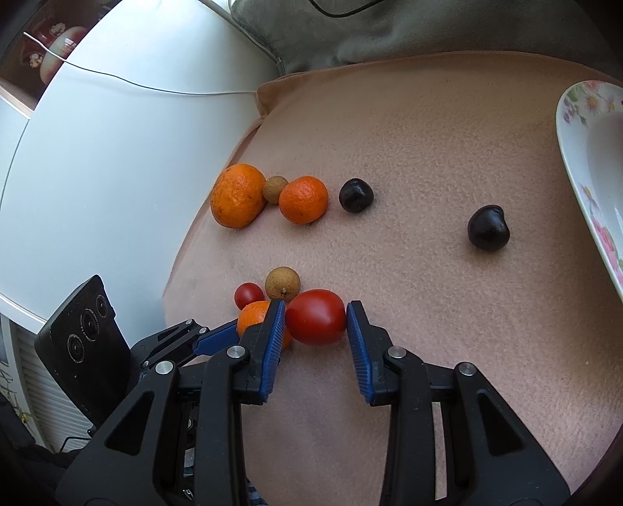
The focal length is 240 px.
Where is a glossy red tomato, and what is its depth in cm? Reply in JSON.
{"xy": [314, 315], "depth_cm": 11.7}
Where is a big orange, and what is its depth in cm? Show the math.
Location: (303, 199)
Edges: (281, 212), (326, 189)
Apparent size = √((326 − 281)² + (212 − 189)²) = 51 px
True size ≈ 4.1 cm
Depth = focal length × true size / apparent size = 240 × 4.1 / 51 = 19.3 cm
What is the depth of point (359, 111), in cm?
21.6
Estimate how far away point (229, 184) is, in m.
0.228
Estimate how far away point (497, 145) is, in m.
0.114
